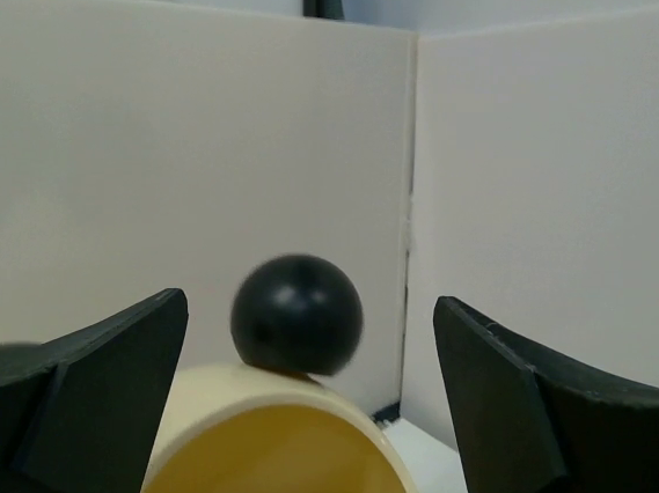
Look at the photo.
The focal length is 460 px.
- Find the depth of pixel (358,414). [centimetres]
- 23.5 cm.
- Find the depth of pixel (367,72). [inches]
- 21.9 in.
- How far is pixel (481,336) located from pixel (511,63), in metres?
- 0.490 m.
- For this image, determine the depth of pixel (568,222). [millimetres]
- 496 mm.
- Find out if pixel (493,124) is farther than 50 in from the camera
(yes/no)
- No.
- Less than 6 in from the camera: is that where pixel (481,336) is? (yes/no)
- Yes.
